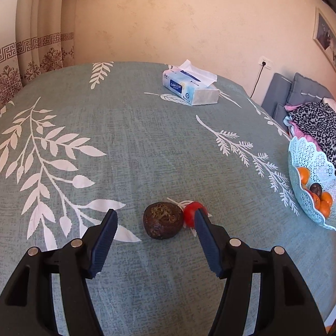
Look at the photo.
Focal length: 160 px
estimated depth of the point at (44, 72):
460 mm
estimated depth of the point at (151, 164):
204 mm
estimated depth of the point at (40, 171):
158 mm
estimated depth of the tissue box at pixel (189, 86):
307 mm
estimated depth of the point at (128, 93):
316 mm
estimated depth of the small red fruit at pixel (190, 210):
151 mm
